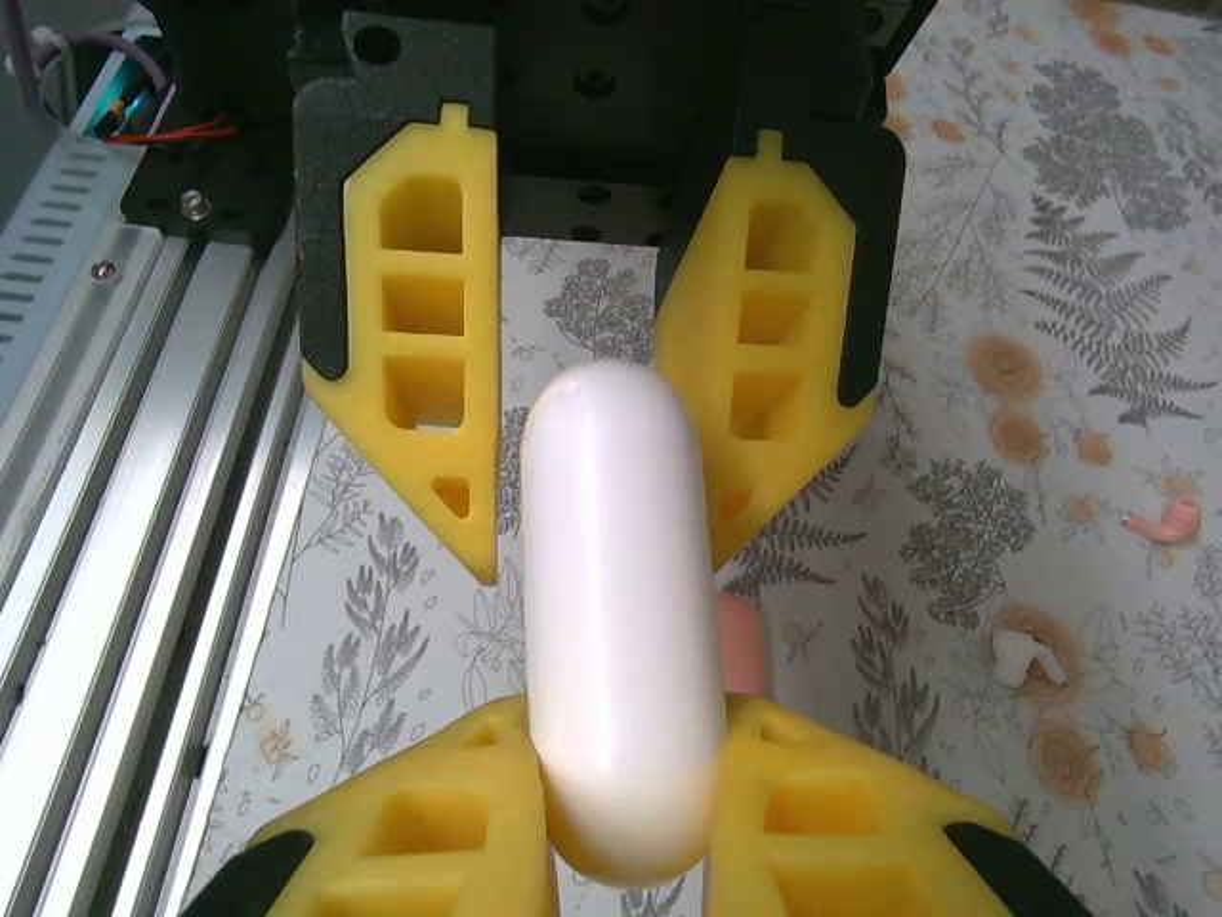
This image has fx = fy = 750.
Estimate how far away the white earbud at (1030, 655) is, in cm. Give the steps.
Real span ~ 2.4 cm
Endpoints: (994, 659), (1055, 654)
Apparent span = sqrt((1055 - 994)**2 + (659 - 654)**2) = 61 px
Distance from the camera = focal length * real span / apparent span = 750 * 2.4 / 61 = 29.5 cm
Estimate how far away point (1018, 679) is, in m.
0.294
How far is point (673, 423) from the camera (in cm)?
8.5
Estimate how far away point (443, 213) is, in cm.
10.3
